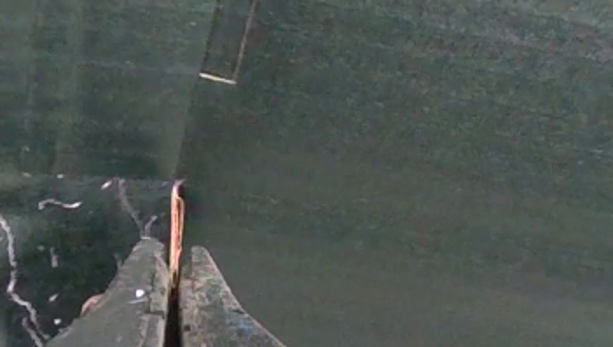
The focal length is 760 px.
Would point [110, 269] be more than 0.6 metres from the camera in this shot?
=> no
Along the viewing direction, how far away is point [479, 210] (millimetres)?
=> The depth is 169 millimetres.
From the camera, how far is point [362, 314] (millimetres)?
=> Roughly 177 millimetres from the viewpoint.
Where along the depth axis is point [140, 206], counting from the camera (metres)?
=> Around 0.248 metres.
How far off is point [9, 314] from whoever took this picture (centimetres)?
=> Its depth is about 22.2 centimetres.
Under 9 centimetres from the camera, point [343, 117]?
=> no
